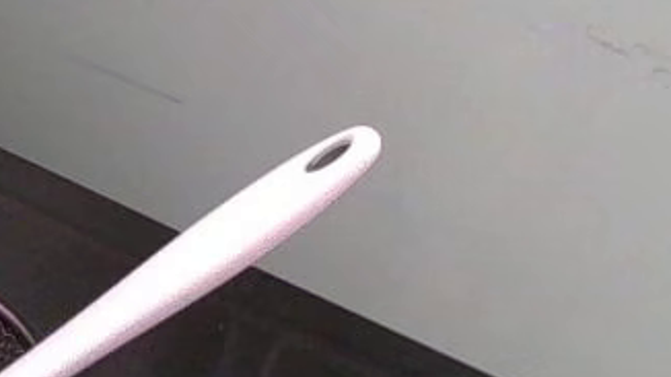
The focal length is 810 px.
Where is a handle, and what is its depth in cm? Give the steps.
Location: (217, 248)
Edges: (116, 285), (145, 328)
Size in pixels = √((145 − 116)² + (328 − 285)²) = 52 px
True size ≈ 1.1 cm
Depth = focal length × true size ÷ size in pixels = 810 × 1.1 ÷ 52 = 17.1 cm
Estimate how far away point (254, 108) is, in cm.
74.4
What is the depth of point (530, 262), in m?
0.719
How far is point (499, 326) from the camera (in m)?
0.750
